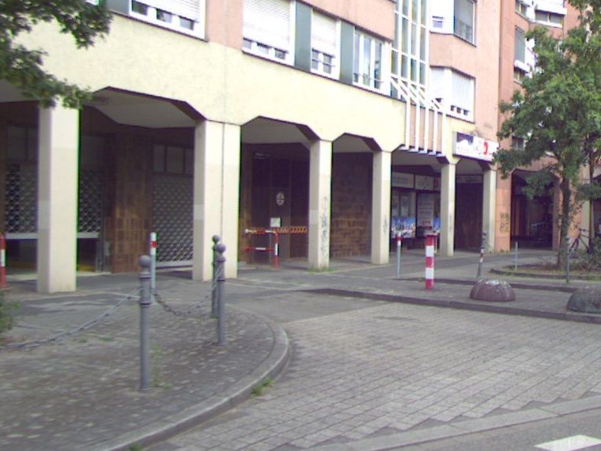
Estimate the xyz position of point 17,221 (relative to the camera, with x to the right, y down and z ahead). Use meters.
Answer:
(-5.41, -0.07, 16.41)

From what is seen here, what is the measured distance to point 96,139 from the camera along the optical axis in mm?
17701

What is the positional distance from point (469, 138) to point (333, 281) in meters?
11.9

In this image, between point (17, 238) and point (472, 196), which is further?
point (472, 196)

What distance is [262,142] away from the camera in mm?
21205

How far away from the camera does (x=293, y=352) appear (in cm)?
870

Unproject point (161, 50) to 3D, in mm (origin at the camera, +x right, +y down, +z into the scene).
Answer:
(-2517, -3146, 15259)

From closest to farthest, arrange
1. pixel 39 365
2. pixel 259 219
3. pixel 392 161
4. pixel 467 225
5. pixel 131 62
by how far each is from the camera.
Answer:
pixel 39 365 < pixel 131 62 < pixel 259 219 < pixel 392 161 < pixel 467 225

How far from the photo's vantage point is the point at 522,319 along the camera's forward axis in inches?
447

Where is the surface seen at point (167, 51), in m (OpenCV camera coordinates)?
(-2.44, -3.16, 15.35)

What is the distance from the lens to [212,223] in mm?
16483

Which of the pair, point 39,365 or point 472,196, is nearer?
point 39,365

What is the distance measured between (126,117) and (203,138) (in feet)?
6.71

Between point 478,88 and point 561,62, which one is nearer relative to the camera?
point 561,62

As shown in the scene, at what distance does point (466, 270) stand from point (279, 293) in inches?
294

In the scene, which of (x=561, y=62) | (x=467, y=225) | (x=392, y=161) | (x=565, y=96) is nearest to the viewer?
(x=565, y=96)

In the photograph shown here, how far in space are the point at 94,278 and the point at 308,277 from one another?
4.36 m

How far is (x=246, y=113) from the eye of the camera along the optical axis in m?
17.2

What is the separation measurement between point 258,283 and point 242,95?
13.0 ft

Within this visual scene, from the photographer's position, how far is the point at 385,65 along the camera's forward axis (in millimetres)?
22437

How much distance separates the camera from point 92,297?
13108mm

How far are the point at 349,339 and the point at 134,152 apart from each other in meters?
9.91

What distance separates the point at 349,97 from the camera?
20.7 meters
